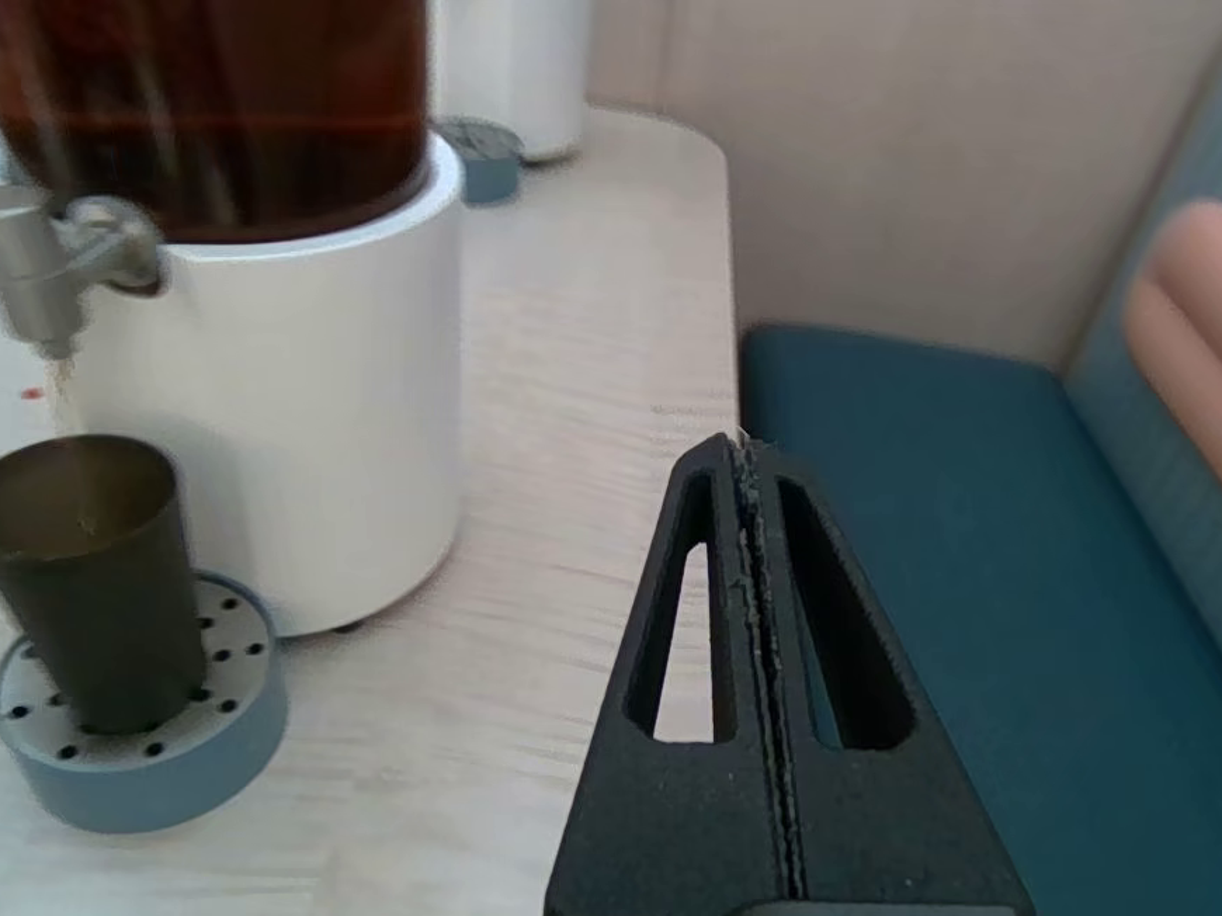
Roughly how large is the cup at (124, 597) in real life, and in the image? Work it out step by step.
Physical size ≈ 12.5 cm
Edge pixels: (35, 444), (185, 701)
Size in the image = √((185 − 35)² + (701 − 444)²) = 298 px
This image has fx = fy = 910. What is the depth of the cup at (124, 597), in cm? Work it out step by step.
Distance from the camera = focal length × physical size ÷ size in the image = 910 × 12.5 ÷ 298 = 38.2 cm
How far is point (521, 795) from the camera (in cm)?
45.6
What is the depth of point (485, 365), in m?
0.739
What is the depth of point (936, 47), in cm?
123.9
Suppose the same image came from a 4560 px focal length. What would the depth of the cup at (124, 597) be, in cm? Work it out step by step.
Distance from the camera = focal length × physical size ÷ size in the image = 4560 × 12.5 ÷ 298 = 191.3 cm
